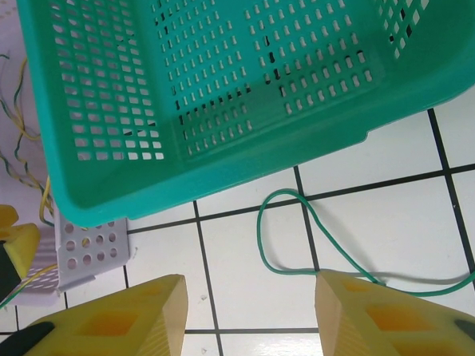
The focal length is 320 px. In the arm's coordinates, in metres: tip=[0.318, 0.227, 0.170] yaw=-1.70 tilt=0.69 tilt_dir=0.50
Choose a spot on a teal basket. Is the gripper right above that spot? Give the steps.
Teal basket: pixel (229, 74)
Going straight down, the gripper lands at: (343, 233)
Error right in the image ≈ -0.089 m
Error up in the image ≈ 0.135 m
Image right, in the arm's axes = (cos(yaw), sin(yaw)) = (cos(-1.70), sin(-1.70)) = (-0.129, -0.992)
Image up, in the arm's axes = (-sin(yaw), cos(yaw)) = (0.992, -0.129)
Move = error right × image right + error up × image up = -0.089 × (-0.129, -0.992) + 0.135 × (0.992, -0.129) = (0.145, 0.071) m
New position = tip + move = (0.318, 0.227) + (0.145, 0.071) = (0.463, 0.298) m
Length of the move = √(0.145² + 0.071²) = 0.161 m
Lined up (within 0.02 m)? 0.161 ≥ 0.02, so no
